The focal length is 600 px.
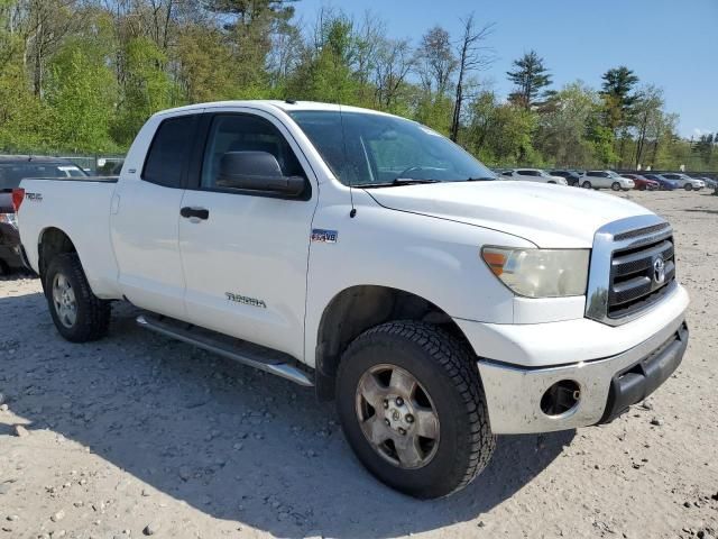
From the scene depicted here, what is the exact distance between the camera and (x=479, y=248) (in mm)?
2592

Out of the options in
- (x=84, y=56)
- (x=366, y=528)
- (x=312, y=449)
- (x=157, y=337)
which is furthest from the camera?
(x=84, y=56)

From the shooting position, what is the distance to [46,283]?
542cm

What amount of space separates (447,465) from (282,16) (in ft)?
158

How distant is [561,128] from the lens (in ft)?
245

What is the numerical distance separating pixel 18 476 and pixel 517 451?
273 centimetres

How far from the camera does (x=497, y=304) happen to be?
2.54 metres

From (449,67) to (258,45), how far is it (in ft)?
61.2

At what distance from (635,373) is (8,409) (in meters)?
3.82

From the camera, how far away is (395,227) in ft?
9.38

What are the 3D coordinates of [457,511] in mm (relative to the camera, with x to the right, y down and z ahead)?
(476, 1173, 2902)

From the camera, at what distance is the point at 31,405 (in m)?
4.01

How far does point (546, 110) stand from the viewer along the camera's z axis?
78375 millimetres

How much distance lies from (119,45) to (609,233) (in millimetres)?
44720

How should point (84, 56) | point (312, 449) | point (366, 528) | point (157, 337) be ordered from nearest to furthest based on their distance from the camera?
point (366, 528)
point (312, 449)
point (157, 337)
point (84, 56)

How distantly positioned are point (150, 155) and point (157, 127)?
23 cm

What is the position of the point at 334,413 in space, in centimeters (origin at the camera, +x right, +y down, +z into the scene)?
(-16, 96, 396)

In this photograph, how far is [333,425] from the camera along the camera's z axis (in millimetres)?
3791

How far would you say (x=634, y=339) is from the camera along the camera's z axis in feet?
8.89

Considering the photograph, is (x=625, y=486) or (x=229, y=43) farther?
(x=229, y=43)

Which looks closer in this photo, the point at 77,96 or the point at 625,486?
the point at 625,486

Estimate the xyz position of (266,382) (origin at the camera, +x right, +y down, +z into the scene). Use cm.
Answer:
(-69, 84, 445)
